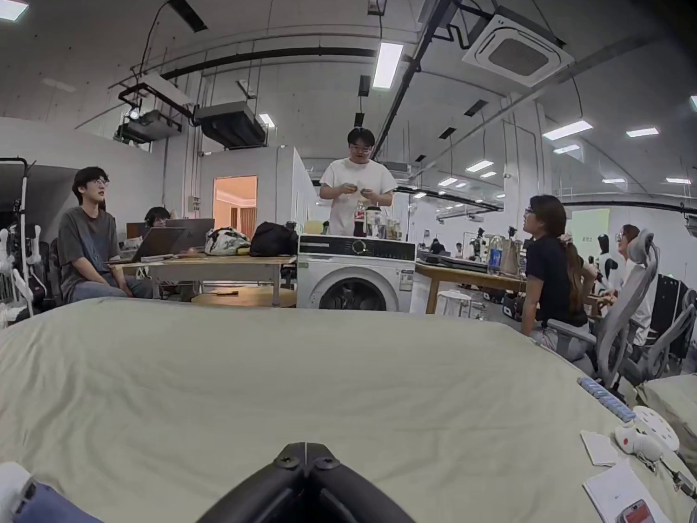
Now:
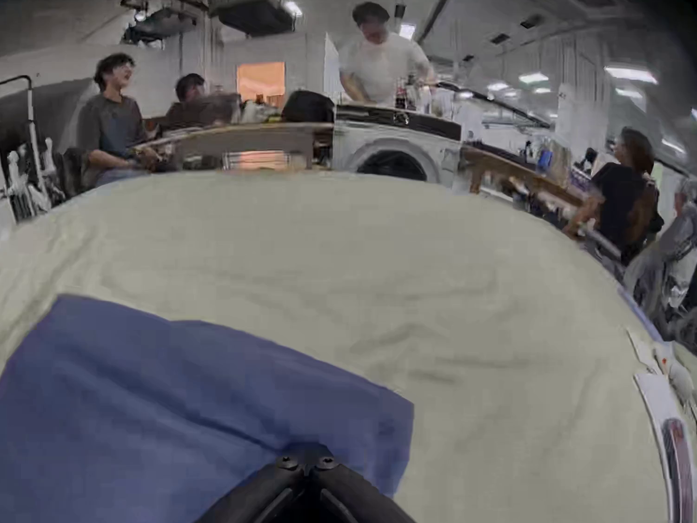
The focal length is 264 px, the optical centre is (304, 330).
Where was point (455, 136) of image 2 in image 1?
[410, 256]
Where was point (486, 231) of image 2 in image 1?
[437, 372]
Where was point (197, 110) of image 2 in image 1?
[173, 238]
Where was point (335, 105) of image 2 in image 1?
[299, 237]
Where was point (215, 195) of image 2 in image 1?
[187, 350]
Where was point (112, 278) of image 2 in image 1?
[99, 454]
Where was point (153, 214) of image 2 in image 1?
[129, 370]
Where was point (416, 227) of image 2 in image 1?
[368, 391]
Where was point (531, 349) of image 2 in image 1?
[463, 513]
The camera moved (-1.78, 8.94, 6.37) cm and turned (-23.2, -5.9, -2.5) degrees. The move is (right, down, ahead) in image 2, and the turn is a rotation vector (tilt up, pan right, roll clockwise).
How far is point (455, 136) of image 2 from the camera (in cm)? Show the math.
In image 1: (410, 256)
Lens distortion: too large to triangulate
Depth by eye ≈ 83.2 cm
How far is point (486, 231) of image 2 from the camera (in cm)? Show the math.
In image 1: (437, 372)
Lens distortion: too large to triangulate
Depth by eye ≈ 40.0 cm
